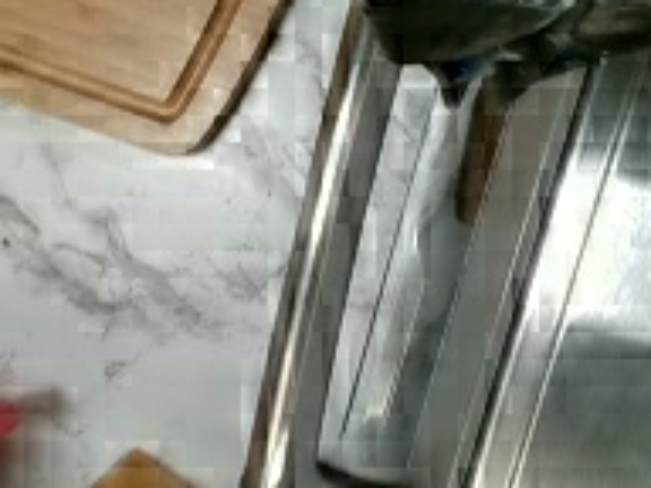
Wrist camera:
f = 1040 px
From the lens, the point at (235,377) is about 51.5 centimeters away.
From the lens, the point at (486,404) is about 29.9 centimeters away.
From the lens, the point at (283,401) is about 28.7 centimeters away.
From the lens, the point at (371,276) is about 49.9 centimeters away.
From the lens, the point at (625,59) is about 27.7 centimeters away.
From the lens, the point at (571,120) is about 28.1 centimeters away.
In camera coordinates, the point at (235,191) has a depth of 50.2 centimeters.
